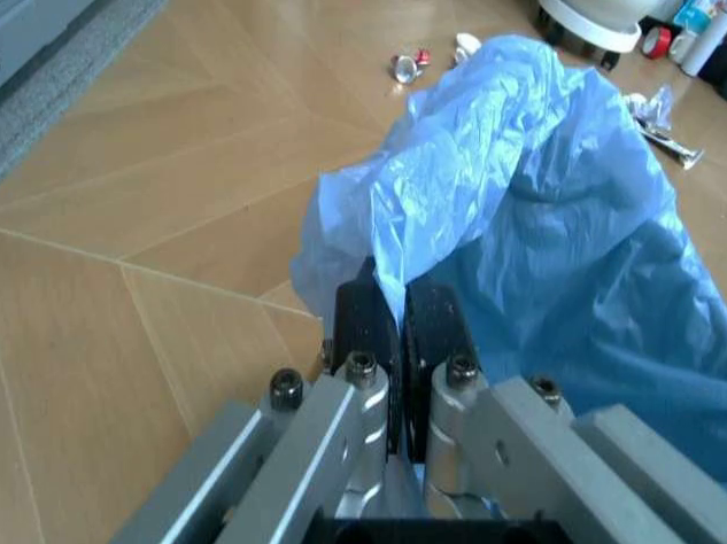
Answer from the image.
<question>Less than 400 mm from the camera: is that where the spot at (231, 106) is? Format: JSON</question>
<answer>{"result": false}</answer>
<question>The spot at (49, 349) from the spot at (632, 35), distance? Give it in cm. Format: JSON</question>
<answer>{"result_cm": 179.6}</answer>
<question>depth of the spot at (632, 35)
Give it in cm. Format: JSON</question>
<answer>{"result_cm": 136.2}</answer>
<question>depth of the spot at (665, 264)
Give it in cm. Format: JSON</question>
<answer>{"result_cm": 19.0}</answer>
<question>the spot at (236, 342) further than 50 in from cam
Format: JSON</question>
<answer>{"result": false}</answer>
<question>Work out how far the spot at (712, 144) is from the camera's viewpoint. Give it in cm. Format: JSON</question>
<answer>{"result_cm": 127.5}</answer>
